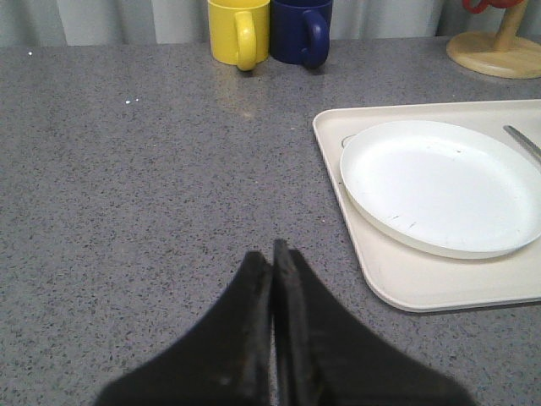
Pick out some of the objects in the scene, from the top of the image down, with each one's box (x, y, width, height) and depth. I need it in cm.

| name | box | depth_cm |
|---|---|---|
| yellow mug | [208, 0, 62, 71] | 54.0 |
| dark blue mug | [270, 0, 62, 69] | 56.6 |
| wooden mug holder | [446, 0, 95, 79] | 61.6 |
| beige tray | [313, 100, 228, 212] | 31.6 |
| white plate | [340, 120, 201, 139] | 39.3 |

